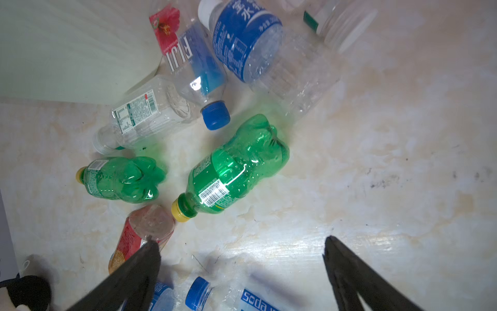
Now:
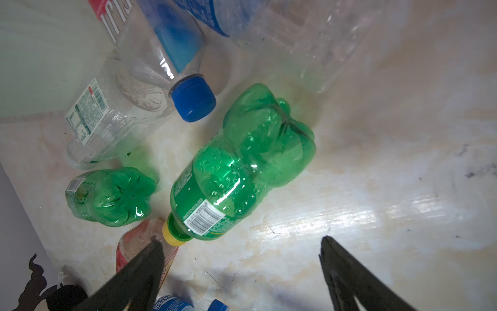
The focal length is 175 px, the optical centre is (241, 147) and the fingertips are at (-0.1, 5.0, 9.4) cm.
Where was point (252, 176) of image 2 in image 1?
[251, 167]
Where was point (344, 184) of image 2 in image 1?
[305, 187]
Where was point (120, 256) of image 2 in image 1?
[128, 229]
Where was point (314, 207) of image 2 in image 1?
[285, 202]
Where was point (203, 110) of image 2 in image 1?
[221, 124]
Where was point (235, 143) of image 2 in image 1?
[243, 146]
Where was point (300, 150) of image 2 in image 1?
[281, 155]
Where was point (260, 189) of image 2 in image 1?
[254, 177]
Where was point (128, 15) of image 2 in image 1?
[188, 59]
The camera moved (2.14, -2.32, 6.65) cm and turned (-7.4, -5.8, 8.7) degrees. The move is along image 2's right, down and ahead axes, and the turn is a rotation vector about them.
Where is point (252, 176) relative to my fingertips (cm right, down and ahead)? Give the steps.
Match in image 1: (251, 167)
Lens distortion: small
Corrected for the turn = (251, 167) rotated by (7.4, 5.8, -8.7) degrees = (270, 141)
Parallax in y = 141 - 176 = -35 px
Pixels from centre = 141 - 147 = -6 px
Depth = (focal length * move down - pixels from centre * move ahead) / parallax = (175 * (-2.32) - (-6) * 6.65) / (-35) = (-406 - (-39.9)) / (-35) = -366.1 / (-35) = 10.5 cm
Right of the camera: about 0.6 cm
Down from the camera: about 1.6 cm
Offset = (right, down, depth) - fingertips = (0.6, 1.6, 10.5) - (-0.1, 5.0, 9.4) = (0.7, -3.4, 1.1) cm
Would closing now pinch that exact spot? no
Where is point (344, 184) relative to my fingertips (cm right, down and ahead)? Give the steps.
Match in image 1: (305, 187)
Lens distortion: small
Corrected for the turn = (305, 187) rotated by (7.4, 5.8, -8.7) degrees = (328, 153)
Parallax in y = 153 - 184 = -31 px
Pixels from centre = 153 - 147 = 6 px
Depth = (focal length * move down - pixels from centre * move ahead) / parallax = (175 * (-2.32) - 6 * 6.65) / (-31) = (-406 - 39.9) / (-31) = -445.9 / (-31) = 14.4 cm
Right of the camera = (x - centre x) * depth / focal length = (344 - 241) * 14.4 / 175 = 8.5 cm
Down from the camera = (y - centre y) * depth / focal length = (184 - 147) * 14.4 / 175 = 3.0 cm
Offset = (right, down, depth) - fingertips = (8.5, 3.0, 14.4) - (-0.1, 5.0, 9.4) = (8.6, -2.0, 5.0) cm
Would closing now pinch that exact spot? no
